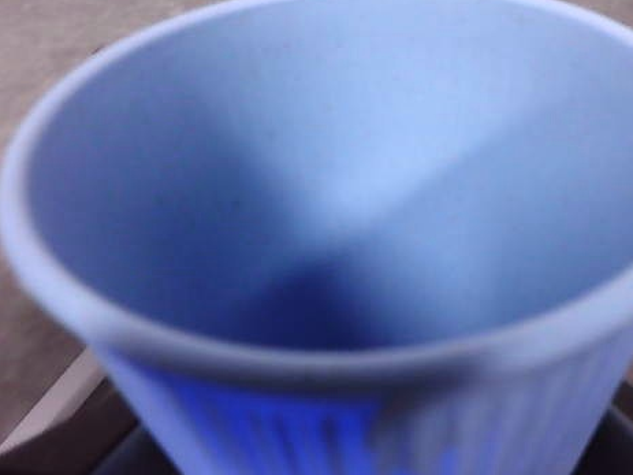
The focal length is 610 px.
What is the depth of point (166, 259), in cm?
10.2
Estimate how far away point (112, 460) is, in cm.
7.9
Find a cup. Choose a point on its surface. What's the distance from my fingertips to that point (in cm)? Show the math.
Where the fingertips would meet: pixel (380, 351), depth ~ 13.4 cm
Cup: pixel (371, 249), depth ~ 13.1 cm
Ahead = object depth - fingertip depth = 13.1 - 13.4 = -0.3 cm
Right of the fingertips ~ -0.2 cm
Down from the fingertips ~ -2.2 cm
Total distance = sqrt(ahead**2 + right**2 + down**2) = sqrt((-0.3)**2 + (-0.2)**2 + (-2.2)**2) = 2.2 cm
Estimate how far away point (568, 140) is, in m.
0.10
